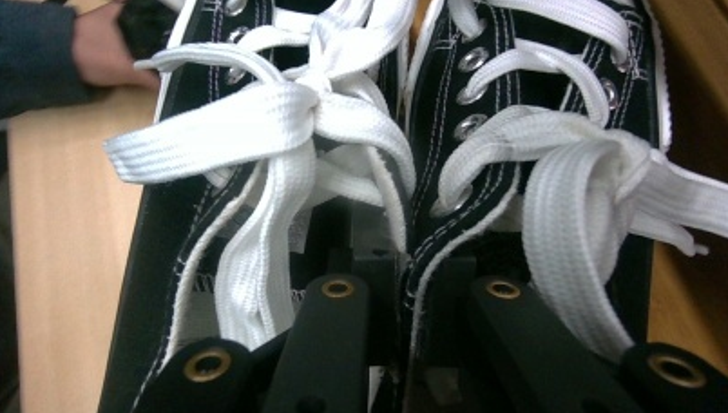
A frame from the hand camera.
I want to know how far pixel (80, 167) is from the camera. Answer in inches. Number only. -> 14.2
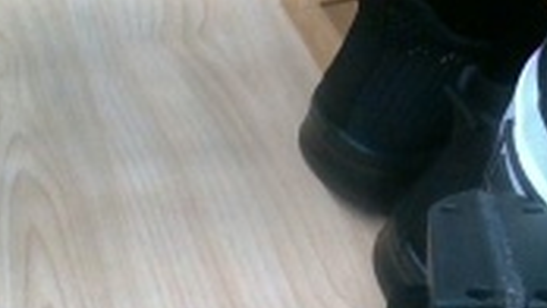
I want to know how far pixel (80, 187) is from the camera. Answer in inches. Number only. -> 15.4
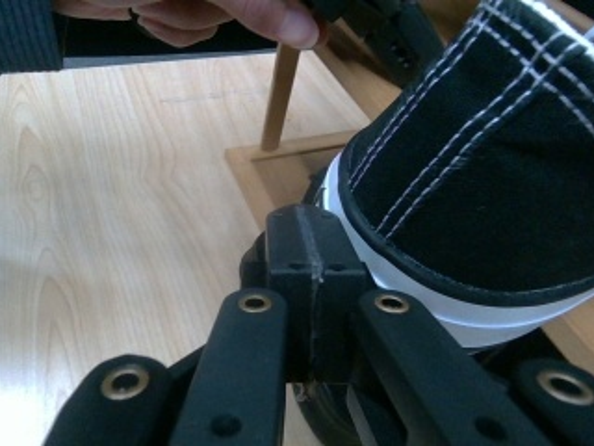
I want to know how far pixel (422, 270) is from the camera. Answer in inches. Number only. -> 4.0
